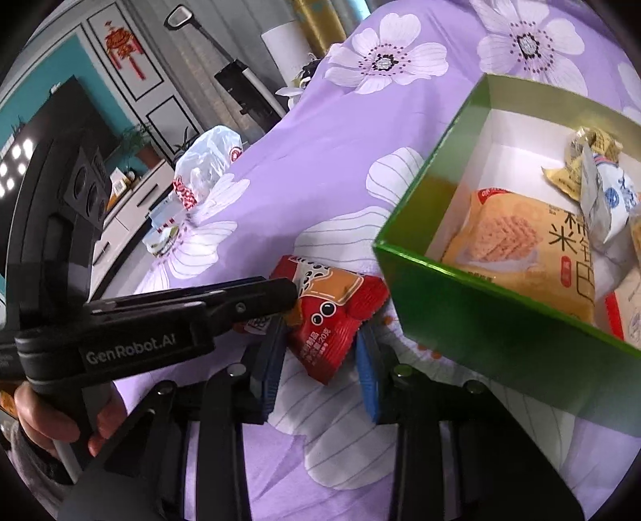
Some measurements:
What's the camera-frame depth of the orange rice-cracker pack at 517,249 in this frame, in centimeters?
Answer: 8.0 cm, roughly.
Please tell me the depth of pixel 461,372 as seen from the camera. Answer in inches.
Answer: Close to 3.5 in.
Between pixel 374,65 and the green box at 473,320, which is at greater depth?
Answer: I think pixel 374,65.
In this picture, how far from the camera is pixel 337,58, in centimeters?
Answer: Around 35.4 cm.
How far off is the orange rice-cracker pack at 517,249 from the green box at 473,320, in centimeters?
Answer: Roughly 5.2 cm in a straight line.
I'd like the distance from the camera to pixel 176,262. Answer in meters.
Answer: 0.223 m or so.
